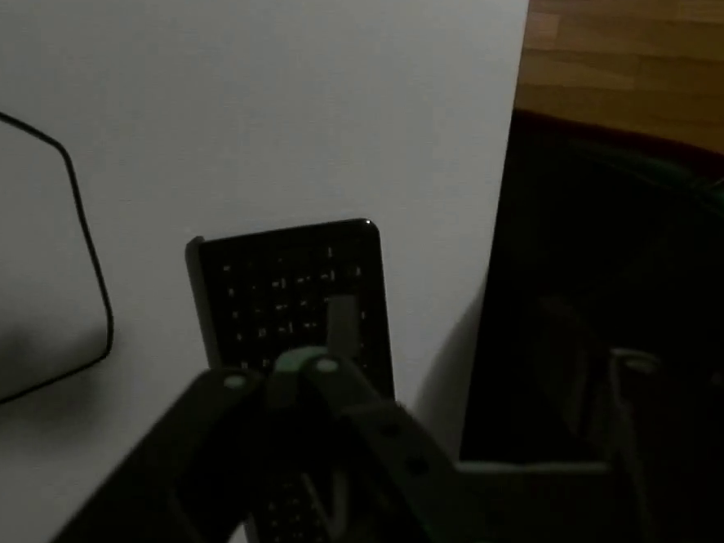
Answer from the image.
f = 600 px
Find a keyboard and give the pixel. (x=283, y=282)
Distance, the spot at pixel (x=415, y=429) to the spot at pixel (x=678, y=91)? 138.2 centimeters
Give me the range from the camera to the spot at pixel (x=396, y=352). 51.7 centimeters
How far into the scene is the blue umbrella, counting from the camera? I can't spot any blue umbrella.
